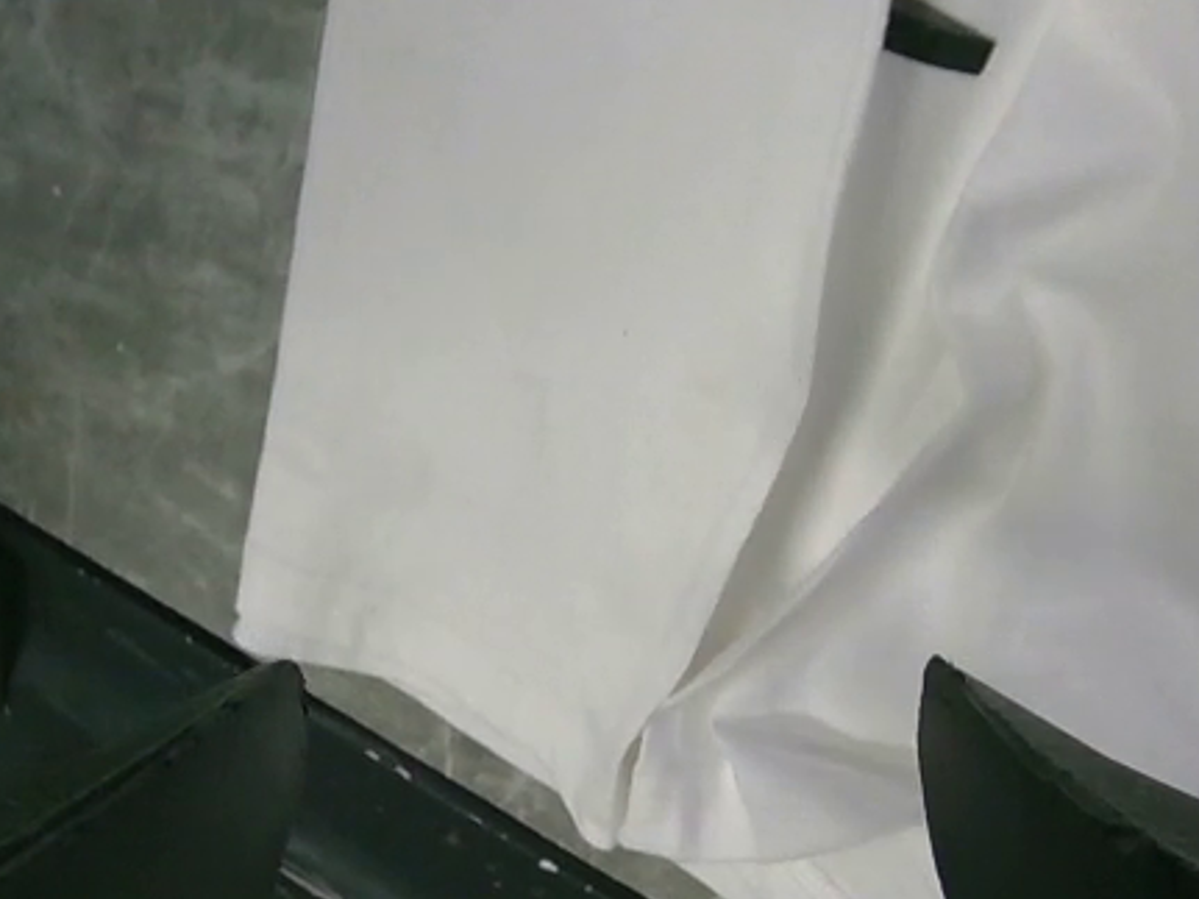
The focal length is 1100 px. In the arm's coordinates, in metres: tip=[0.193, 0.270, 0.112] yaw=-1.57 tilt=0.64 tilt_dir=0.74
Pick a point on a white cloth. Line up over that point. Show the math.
White cloth: pixel (1139, 385)
Where the gripper would land: (839, 467)
Offset right in the picture ≈ 0.055 m
Offset up in the picture ≈ 0.024 m
Picture right, in the arm's axes = (cos(yaw), sin(yaw)) = (cos(-1.57), sin(-1.57)) = (0.001, -1.000)
Picture up, in the arm's axes = (-sin(yaw), cos(yaw)) = (1.000, 0.001)
Move = offset right × picture right + offset up × picture up = 0.055 × (0.001, -1.000) + 0.024 × (1.000, 0.001) = (0.024, -0.055) m
New position = tip + move = (0.193, 0.270) + (0.024, -0.055) = (0.217, 0.215) m
Length of the move = √(0.024² + (-0.055)²) = 0.060 m
Lined up already (within 0.02 m)? 0.060 ≥ 0.02, so no
